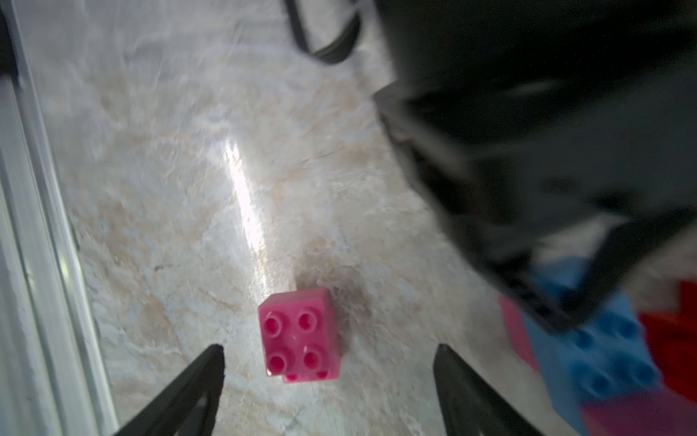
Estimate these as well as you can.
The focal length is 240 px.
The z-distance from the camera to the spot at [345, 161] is 15 centimetres.
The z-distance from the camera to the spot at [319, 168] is 15 centimetres.
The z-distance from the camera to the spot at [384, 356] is 15 centimetres.
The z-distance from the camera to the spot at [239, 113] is 16 centimetres.
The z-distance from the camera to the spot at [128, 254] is 17 centimetres.
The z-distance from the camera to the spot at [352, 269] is 15 centimetres.
